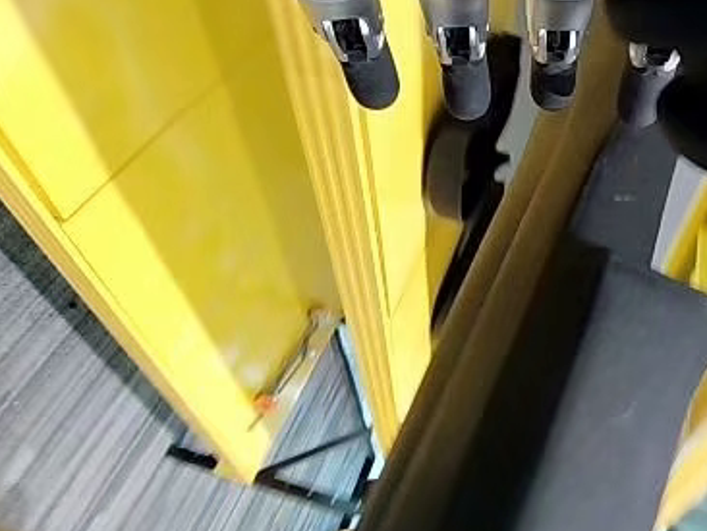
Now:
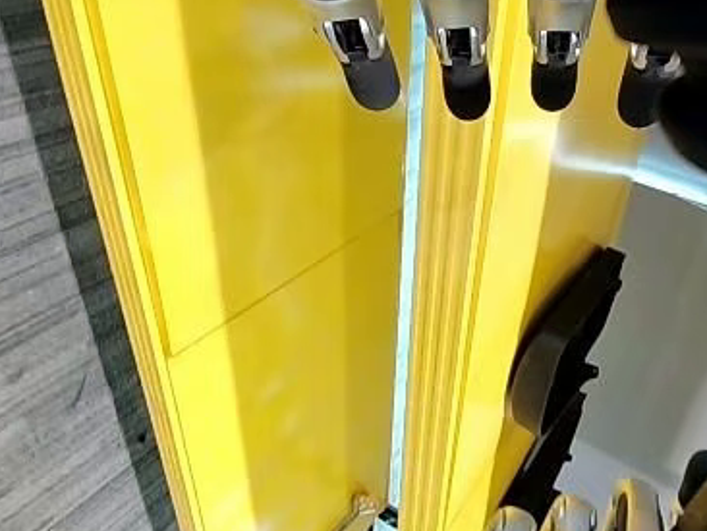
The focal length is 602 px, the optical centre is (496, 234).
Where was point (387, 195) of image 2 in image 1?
[254, 2]
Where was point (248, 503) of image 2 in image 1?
[204, 338]
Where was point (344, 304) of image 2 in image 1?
[242, 133]
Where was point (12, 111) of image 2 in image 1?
out of view
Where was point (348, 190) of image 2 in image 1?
[205, 3]
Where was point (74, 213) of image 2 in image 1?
out of view
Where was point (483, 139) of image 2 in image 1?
out of view
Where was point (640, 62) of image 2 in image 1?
on the gripper
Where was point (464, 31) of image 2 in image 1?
on the gripper
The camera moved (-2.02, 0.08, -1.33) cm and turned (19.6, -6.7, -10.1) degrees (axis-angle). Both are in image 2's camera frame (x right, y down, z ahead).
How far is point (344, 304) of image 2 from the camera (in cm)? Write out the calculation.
Same point in image 1: (242, 133)
Lens distortion: small
Without the rotation = (242, 133) rotated by (-19.6, 6.7, 10.1) degrees = (326, 305)
Disparity in x = 326 - 344 = -18 px
Pixels from centre = 326 - 496 = -170 px
Depth = (focal length · move right - pixels from centre · move ahead) / disparity = (602 · (-2.02) - (-170) · (-1.33)) / (-18) = (-1216.04 - 226.1) / (-18) = -1442.14 / (-18) = 80.1 cm
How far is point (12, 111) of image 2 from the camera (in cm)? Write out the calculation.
Same point in image 1: out of view, so can't triangulate
Depth ≈ 54.0 cm
